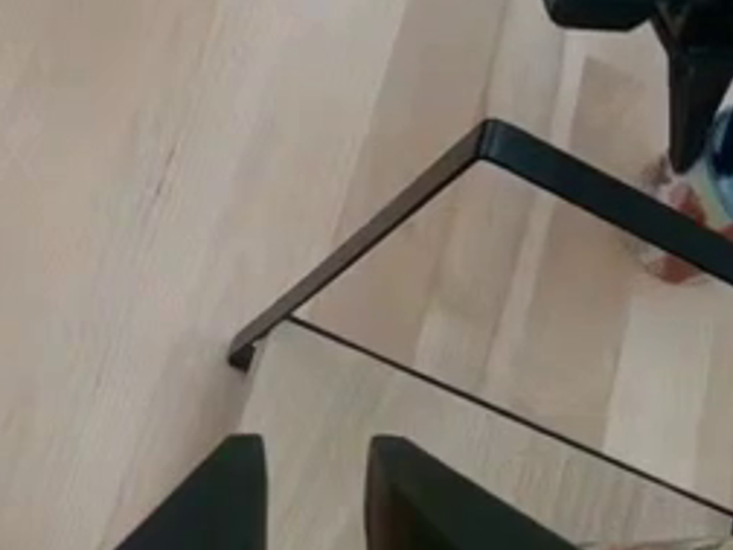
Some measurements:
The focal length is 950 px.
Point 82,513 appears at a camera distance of 0.316 metres.
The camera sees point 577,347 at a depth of 0.430 metres.
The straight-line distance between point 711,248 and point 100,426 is 0.210 metres.
